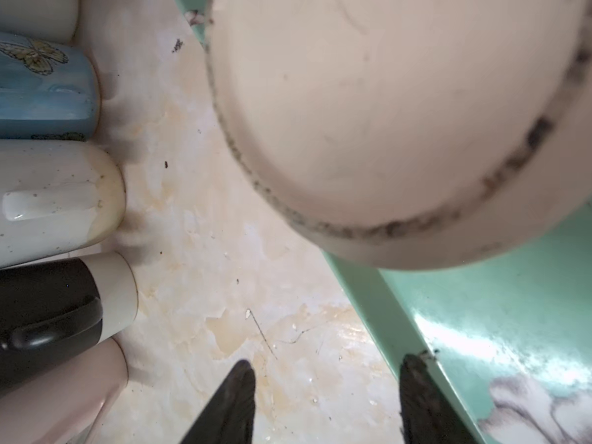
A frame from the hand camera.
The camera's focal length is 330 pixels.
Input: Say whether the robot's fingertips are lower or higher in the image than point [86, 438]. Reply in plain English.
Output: In the image, the robot's fingertips appear higher than point [86, 438].
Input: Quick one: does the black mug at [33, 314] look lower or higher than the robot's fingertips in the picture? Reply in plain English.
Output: The black mug at [33, 314] is higher in the picture.
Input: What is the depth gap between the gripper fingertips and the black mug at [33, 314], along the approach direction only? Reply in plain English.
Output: Counting only the direction the gripper points, the black mug at [33, 314] is ahead of the jaw tips by 110 mm.
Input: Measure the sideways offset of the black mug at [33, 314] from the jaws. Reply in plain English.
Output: I need to move sideways to line up with the black mug at [33, 314], and the move is 201 mm to the left.
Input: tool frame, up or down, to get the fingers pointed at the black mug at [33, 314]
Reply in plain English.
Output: In gripper coordinates, the vertical direction toward the black mug at [33, 314] is down.
